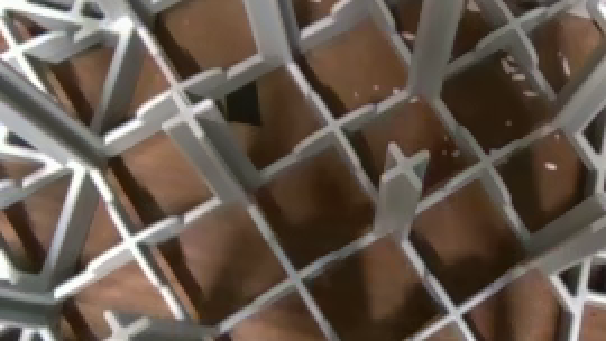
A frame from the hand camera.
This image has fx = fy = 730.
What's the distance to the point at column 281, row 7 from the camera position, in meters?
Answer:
Looks like 0.234 meters.
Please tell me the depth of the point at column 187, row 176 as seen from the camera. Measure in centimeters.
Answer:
It's roughly 27.4 centimeters from the lens.
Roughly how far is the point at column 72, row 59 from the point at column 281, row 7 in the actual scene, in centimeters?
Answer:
It's about 9.0 centimeters.
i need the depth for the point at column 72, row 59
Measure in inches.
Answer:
Somewhere near 11.2 inches.
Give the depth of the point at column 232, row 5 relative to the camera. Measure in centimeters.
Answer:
28.7 centimeters or so.
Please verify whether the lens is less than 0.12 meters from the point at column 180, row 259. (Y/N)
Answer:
N
